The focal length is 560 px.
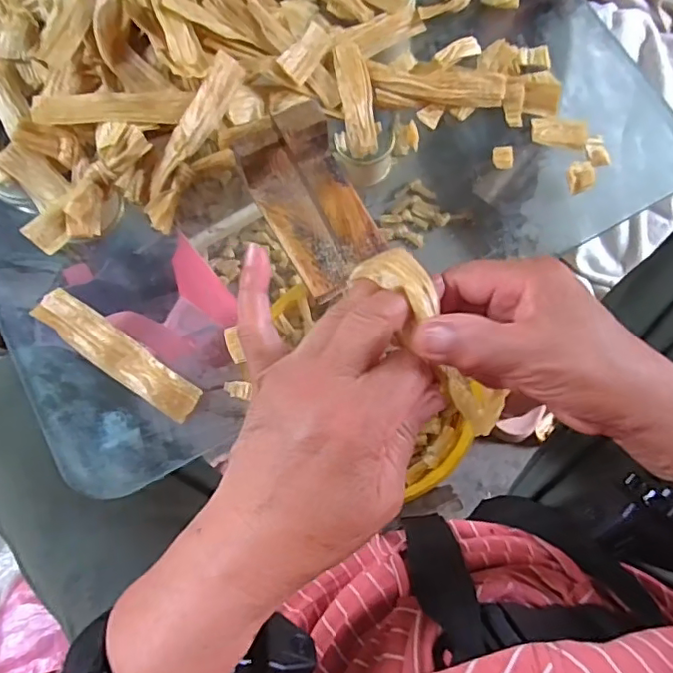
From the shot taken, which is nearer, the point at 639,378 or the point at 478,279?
the point at 639,378

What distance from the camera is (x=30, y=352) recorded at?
0.380m

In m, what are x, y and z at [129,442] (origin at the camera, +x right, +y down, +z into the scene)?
(-0.134, 0.069, 0.364)

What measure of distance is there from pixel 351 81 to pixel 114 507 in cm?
33.7

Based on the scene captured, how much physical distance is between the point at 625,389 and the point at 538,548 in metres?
0.156

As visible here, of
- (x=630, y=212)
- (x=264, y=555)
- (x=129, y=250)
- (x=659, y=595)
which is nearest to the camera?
(x=264, y=555)

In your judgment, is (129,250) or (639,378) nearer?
(639,378)

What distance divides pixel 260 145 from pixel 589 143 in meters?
0.235

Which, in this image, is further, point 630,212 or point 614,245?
point 614,245

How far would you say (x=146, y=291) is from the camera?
609 mm

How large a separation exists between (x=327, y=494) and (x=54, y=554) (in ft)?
0.852

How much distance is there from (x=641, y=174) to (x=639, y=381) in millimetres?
224

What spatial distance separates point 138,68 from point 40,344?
20.2cm

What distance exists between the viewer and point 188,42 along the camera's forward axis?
37.8cm

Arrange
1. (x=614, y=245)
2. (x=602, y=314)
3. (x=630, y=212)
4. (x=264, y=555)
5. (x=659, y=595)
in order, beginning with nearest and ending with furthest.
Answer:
(x=264, y=555), (x=602, y=314), (x=659, y=595), (x=630, y=212), (x=614, y=245)

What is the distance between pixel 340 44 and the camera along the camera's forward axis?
1.340 ft

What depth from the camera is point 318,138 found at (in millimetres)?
366

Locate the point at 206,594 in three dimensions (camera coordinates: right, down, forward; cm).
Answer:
(-5.1, 10.0, 21.9)

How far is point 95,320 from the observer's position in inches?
14.86

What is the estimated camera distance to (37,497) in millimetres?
380

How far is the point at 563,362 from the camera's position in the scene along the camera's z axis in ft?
0.752

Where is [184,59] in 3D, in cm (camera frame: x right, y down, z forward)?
(-10.2, -18.6, 37.5)

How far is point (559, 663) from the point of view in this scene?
0.755 feet
